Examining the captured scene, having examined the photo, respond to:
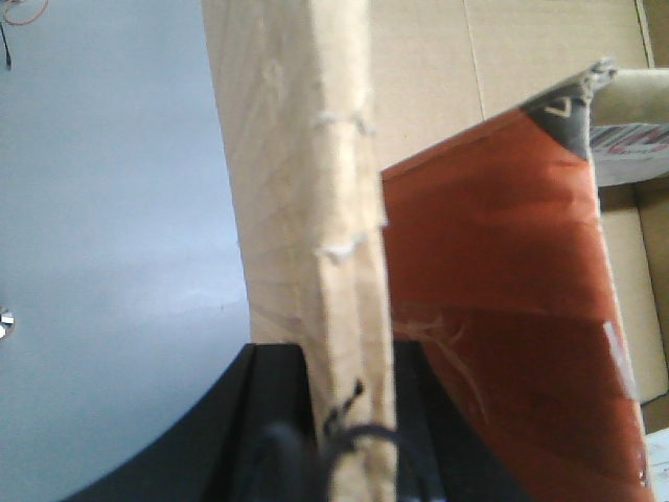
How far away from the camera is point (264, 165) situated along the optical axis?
127mm

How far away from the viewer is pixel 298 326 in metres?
0.107

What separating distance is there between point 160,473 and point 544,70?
0.324m

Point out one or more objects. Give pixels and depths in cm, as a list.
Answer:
- box (294, 188): 9.9 cm

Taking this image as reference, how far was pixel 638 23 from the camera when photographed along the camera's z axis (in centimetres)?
34.4

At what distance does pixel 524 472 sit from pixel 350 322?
133 mm

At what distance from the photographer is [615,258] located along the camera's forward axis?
1.031 feet

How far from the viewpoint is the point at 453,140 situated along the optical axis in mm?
175

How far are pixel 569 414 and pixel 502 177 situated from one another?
6.5cm

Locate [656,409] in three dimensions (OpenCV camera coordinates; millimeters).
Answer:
(208, 113, 325)

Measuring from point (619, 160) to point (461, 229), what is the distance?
12.7 centimetres

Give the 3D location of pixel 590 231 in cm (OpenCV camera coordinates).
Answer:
(6.9, 0.1, 13.4)

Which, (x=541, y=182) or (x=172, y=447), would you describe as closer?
(x=172, y=447)

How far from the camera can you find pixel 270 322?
5.94 inches

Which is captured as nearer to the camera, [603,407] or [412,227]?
[603,407]

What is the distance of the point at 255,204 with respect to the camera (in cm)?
15.7

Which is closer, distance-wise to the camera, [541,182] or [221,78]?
[541,182]

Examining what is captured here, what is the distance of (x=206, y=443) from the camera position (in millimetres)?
75
